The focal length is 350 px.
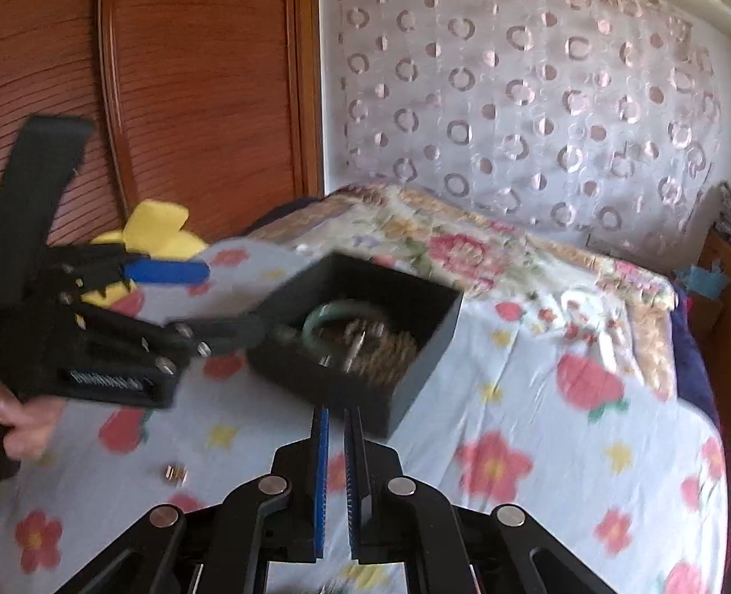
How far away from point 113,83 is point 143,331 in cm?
83.0

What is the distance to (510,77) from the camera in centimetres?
148.0

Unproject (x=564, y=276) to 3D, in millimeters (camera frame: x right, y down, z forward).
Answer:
(626, -76, 973)

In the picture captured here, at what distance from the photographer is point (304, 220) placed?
1.123 metres

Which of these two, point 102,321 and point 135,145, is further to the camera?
point 135,145

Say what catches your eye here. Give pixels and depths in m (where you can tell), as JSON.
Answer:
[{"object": "wooden wardrobe", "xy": [167, 90], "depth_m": 0.699}, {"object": "bangle", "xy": [331, 311]}]

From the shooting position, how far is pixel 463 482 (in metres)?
0.195

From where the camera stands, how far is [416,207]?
4.220 feet

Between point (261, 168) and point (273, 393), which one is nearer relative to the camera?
point (273, 393)

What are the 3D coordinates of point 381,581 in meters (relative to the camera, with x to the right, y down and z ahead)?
(0.013, 0.152, 0.142)

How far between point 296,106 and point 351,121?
1.001m

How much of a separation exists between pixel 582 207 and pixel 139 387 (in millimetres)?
2077

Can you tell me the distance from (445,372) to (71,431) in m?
0.325

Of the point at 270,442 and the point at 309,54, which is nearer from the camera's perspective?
the point at 270,442

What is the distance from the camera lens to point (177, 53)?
671 millimetres

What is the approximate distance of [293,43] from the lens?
1.008m

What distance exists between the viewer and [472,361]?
288 mm

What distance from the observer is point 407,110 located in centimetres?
185.9
